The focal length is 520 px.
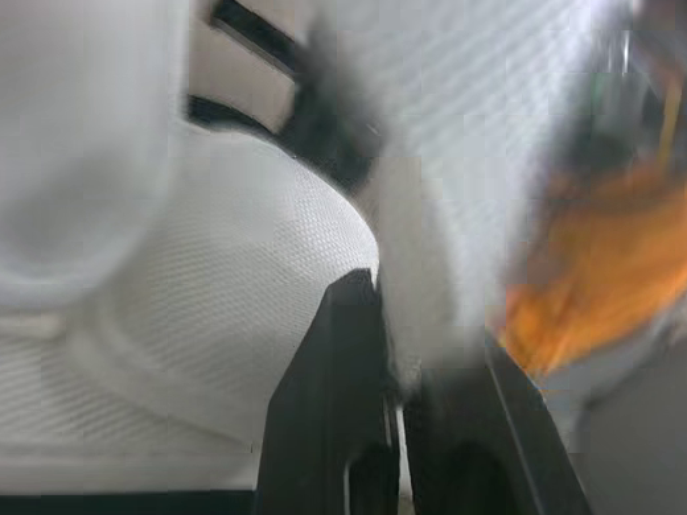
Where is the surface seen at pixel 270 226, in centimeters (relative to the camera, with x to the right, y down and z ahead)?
(-1.5, -0.7, 11.0)

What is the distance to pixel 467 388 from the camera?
2.48 inches

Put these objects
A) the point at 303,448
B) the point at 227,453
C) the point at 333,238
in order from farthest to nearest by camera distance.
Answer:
the point at 333,238 → the point at 227,453 → the point at 303,448

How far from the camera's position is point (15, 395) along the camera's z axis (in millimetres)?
73

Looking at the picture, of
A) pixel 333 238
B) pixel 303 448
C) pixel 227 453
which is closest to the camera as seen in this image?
pixel 303 448

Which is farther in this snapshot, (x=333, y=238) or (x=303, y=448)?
(x=333, y=238)

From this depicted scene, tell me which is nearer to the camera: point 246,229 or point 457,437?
point 457,437

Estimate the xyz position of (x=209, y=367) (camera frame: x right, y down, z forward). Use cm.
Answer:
(-2.2, 1.8, 8.4)

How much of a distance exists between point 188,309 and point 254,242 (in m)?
0.022

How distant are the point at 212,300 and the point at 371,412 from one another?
0.041 m

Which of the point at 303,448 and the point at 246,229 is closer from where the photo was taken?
the point at 303,448

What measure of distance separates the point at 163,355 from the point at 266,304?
22mm

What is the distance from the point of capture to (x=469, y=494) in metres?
0.061

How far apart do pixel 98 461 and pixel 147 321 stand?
0.022 meters

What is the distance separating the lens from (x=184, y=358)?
8.3cm

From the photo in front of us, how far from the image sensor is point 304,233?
116mm

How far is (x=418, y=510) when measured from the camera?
2.84 inches

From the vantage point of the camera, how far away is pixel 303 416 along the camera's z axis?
0.061m

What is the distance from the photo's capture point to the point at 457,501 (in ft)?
0.205

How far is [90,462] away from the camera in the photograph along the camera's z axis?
75 millimetres

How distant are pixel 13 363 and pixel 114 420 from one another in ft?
0.053

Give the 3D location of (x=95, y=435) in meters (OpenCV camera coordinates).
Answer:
(-0.037, 0.026, 0.076)
